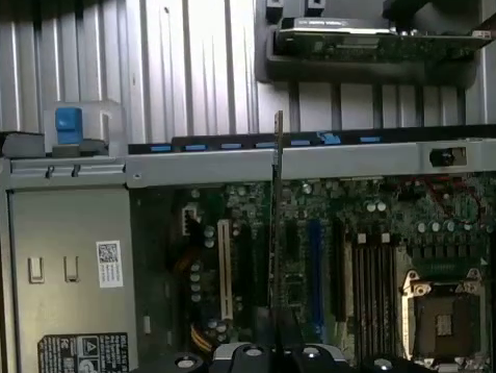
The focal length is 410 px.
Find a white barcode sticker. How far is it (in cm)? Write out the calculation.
Position in the image: (110, 274)
Edges: (108, 241), (111, 286)
Span in pixels = sqrt((111 - 108)^2 + (286 - 241)^2) = 45 px
Physical span ≈ 2.5 cm
Depth = focal length * physical span / span in pixels = 410 * 2.5 / 45 = 22.8 cm
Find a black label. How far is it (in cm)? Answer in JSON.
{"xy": [76, 363], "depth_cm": 22.4}
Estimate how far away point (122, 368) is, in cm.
22.4
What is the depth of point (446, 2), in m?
0.378
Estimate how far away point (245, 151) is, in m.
0.217
